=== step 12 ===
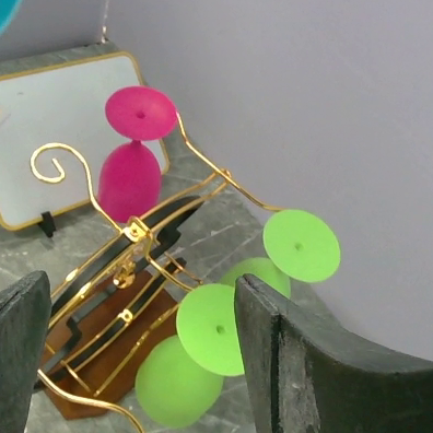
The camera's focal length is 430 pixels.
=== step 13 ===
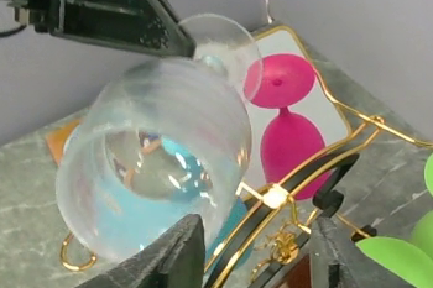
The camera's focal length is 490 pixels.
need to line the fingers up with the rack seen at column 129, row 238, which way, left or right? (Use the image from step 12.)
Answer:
left
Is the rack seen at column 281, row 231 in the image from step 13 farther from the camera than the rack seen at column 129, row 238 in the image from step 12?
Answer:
yes
